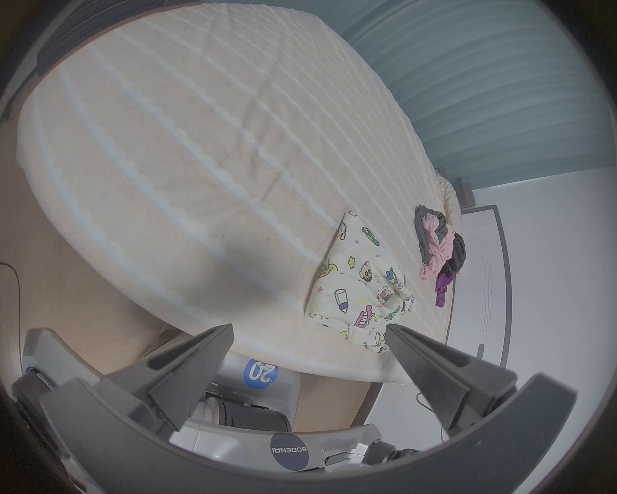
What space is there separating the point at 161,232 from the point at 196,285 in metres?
0.071

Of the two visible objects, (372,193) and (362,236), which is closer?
(362,236)

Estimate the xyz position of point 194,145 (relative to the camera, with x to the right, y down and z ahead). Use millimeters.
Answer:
(-146, -132, 171)

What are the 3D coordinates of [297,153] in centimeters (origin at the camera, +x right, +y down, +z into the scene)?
(-1.7, -16.2, 26.7)

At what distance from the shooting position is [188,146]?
0.166 m

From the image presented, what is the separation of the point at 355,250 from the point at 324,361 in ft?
0.671

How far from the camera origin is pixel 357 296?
0.255 metres

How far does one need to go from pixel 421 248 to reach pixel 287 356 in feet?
2.019

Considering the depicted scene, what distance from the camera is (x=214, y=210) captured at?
18.4cm

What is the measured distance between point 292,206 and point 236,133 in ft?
0.460

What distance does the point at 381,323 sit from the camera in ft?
0.989

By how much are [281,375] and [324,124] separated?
635 millimetres

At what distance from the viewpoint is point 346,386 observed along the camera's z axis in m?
0.949

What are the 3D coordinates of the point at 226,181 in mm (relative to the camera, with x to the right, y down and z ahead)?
(-104, -85, 196)

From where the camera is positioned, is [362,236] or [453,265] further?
[453,265]

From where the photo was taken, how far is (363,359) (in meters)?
0.324

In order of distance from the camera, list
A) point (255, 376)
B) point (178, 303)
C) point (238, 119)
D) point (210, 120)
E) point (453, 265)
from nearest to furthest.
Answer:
point (178, 303), point (210, 120), point (238, 119), point (255, 376), point (453, 265)

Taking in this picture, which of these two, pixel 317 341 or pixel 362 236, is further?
pixel 362 236

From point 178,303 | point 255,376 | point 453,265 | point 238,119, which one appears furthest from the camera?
point 453,265

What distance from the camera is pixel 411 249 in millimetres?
518

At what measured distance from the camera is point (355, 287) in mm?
254

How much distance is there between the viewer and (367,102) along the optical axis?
0.491 m

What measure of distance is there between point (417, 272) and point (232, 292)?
61.3 centimetres
